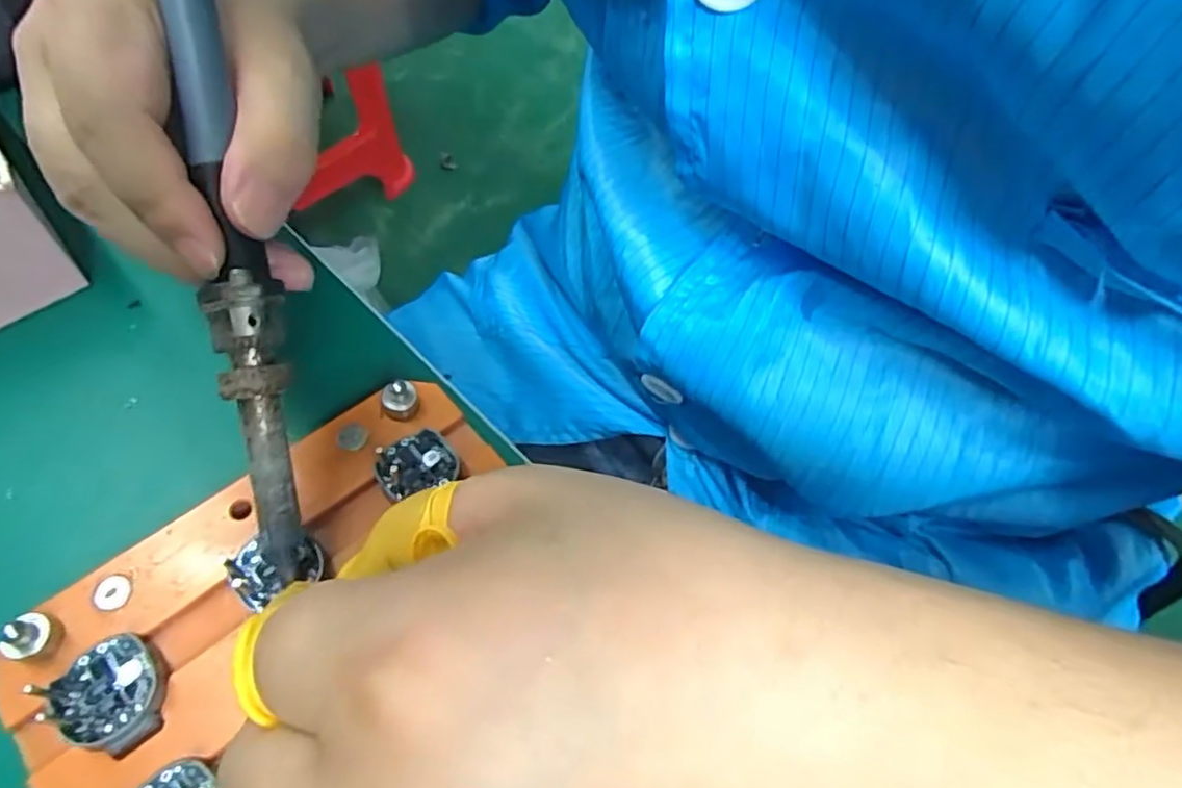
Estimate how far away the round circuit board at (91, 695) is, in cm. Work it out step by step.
Edges: (57, 733), (165, 663)
Actual span ≈ 3.5 cm
Span in the image = sqrt((165 - 57)^2 + (733 - 663)^2) = 129 px
Focal length ≈ 680 px
Distance from the camera = focal length * actual span / span in the image = 680 * 3.5 / 129 = 18.4 cm
